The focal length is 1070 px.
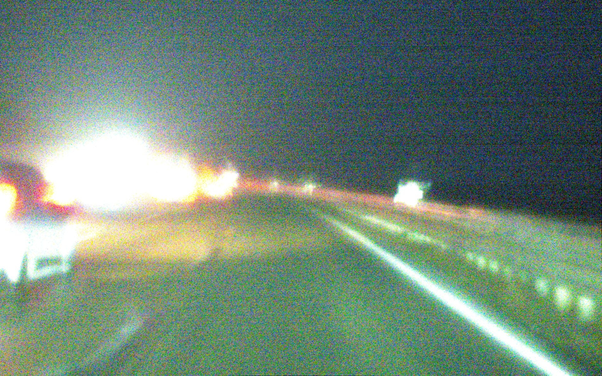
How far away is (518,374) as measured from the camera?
8.60m

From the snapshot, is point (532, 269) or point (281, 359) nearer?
point (281, 359)

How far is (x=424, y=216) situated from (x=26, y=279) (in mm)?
14412

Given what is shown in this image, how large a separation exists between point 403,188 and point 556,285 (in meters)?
12.4

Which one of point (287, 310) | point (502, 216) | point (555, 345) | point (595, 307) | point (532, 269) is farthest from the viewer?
point (502, 216)

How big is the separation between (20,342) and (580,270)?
5.94m

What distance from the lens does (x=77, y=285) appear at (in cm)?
1485

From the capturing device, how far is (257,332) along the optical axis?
35.5ft

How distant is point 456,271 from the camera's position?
18685 millimetres

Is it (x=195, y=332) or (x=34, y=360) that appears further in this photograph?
(x=195, y=332)

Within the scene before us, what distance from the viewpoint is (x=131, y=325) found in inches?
440

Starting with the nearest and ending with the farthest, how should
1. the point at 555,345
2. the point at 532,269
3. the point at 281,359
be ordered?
the point at 281,359 < the point at 555,345 < the point at 532,269

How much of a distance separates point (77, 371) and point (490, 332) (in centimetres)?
470

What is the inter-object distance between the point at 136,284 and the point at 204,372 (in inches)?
275

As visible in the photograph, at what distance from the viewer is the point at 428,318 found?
12109 millimetres

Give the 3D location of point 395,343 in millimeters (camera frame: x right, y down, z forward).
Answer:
(906, 1490, 10109)

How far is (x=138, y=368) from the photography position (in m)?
8.77

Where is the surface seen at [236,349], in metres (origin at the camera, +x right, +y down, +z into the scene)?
(-0.57, 1.48, 9.71)

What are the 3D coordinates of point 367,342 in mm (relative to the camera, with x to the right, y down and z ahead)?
(654, 1503, 10268)

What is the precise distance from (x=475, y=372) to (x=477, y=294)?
5.16 m

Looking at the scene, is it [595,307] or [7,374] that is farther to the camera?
[595,307]

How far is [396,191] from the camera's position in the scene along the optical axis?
2592cm

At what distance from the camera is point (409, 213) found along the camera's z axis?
25.7m
